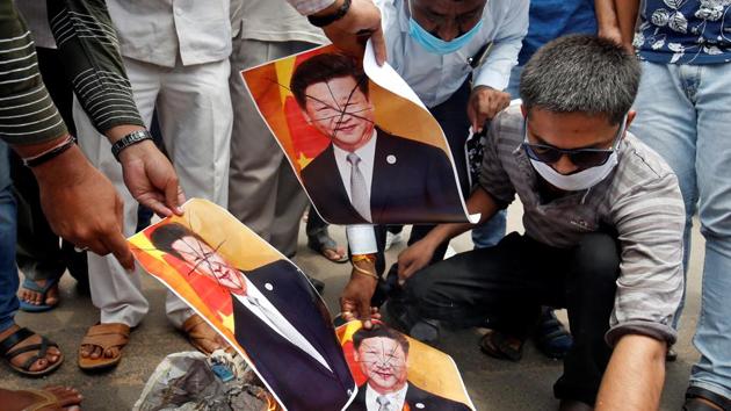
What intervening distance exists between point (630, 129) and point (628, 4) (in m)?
0.44

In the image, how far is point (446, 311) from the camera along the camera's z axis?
2.01m

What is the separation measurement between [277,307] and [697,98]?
4.11 ft

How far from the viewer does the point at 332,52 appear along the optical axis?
148 centimetres

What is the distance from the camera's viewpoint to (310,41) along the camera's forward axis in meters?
2.08

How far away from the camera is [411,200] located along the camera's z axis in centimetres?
159

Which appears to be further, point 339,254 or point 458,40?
point 339,254

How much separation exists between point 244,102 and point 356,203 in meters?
0.69

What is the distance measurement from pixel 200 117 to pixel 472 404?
39.4 inches

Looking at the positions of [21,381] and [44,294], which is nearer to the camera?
[21,381]

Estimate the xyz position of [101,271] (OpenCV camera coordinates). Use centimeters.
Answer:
(-70, 17, 190)

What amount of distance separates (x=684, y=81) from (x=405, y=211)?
0.87 metres

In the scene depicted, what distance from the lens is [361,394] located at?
1.48m

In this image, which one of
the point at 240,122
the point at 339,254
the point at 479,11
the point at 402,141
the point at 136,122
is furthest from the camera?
the point at 339,254

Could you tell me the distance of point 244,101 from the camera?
2.15m

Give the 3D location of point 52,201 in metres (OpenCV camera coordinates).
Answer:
(-0.44, -0.01, 1.02)

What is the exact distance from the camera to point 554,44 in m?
1.70

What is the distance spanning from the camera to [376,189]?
5.23 feet

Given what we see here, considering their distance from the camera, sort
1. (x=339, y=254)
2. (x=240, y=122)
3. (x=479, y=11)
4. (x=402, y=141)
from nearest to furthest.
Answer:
1. (x=402, y=141)
2. (x=479, y=11)
3. (x=240, y=122)
4. (x=339, y=254)

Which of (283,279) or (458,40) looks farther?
(458,40)

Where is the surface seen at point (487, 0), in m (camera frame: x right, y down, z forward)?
(0.32, -0.54, 1.91)

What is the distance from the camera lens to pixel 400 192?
159 cm

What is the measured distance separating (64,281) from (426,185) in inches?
52.7
